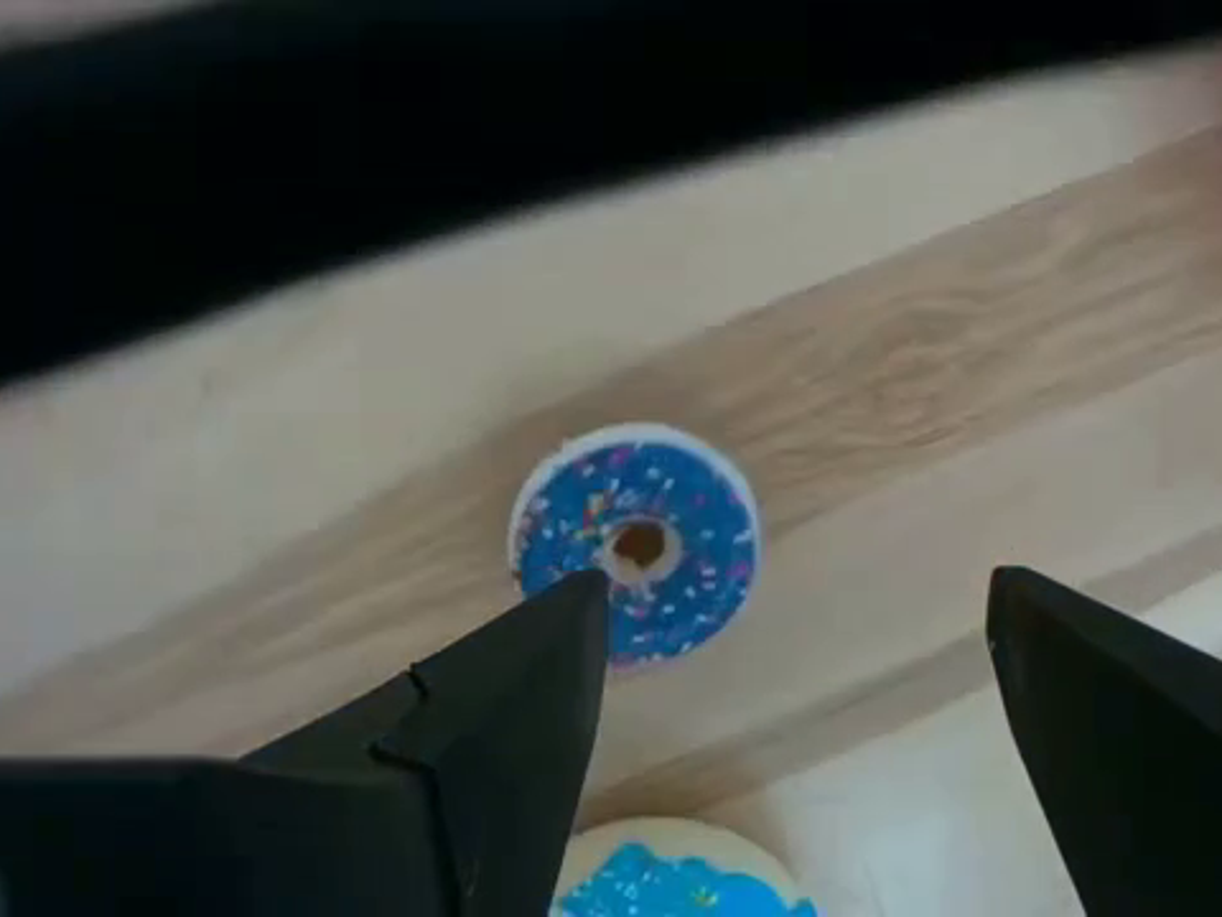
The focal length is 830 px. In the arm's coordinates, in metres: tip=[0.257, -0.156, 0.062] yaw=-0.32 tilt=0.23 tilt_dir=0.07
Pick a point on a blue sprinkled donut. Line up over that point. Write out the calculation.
Blue sprinkled donut: pixel (637, 497)
Going straight down, the gripper lands at: (723, 488)
Offset right in the picture ≈ -0.017 m
Offset up in the picture ≈ -0.002 m
Picture right, in the arm's axes = (cos(yaw), sin(yaw)) = (cos(-0.32), sin(-0.32)) = (0.949, -0.315)
Picture up, in the arm's axes = (-sin(yaw), cos(yaw)) = (0.315, 0.949)
Move = offset right · picture right + offset up · picture up = -0.017 · (0.949, -0.315) + (-0.002) · (0.315, 0.949) = (-0.017, 0.003) m
New position = tip + move = (0.257, -0.156) + (-0.017, 0.003) = (0.240, -0.153) m
Length of the move = √((-0.017)² + 0.003²) = 0.017 m
Lined up before the move (within 0.02 m)? 0.017 < 0.02, so yes
